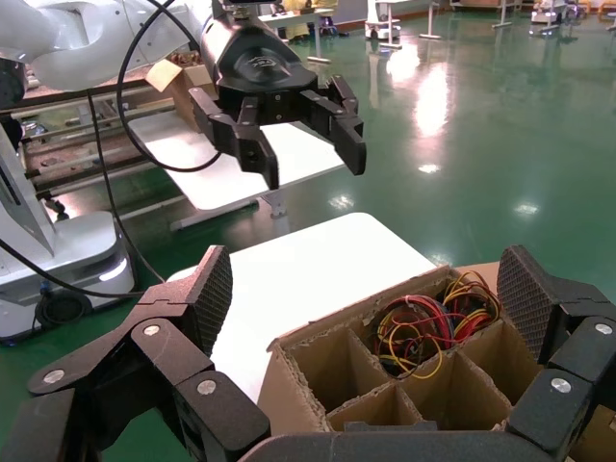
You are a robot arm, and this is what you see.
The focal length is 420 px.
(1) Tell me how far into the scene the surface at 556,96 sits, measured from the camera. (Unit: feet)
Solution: 12.9 feet.
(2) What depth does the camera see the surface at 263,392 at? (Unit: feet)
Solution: 1.7 feet.
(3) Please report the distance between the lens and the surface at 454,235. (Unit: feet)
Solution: 7.2 feet.
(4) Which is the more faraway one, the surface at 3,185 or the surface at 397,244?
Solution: The surface at 3,185.
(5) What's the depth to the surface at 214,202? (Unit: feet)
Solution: 4.4 feet.
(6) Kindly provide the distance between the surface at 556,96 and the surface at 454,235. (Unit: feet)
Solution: 9.0 feet.
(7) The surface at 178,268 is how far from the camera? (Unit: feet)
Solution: 7.0 feet.
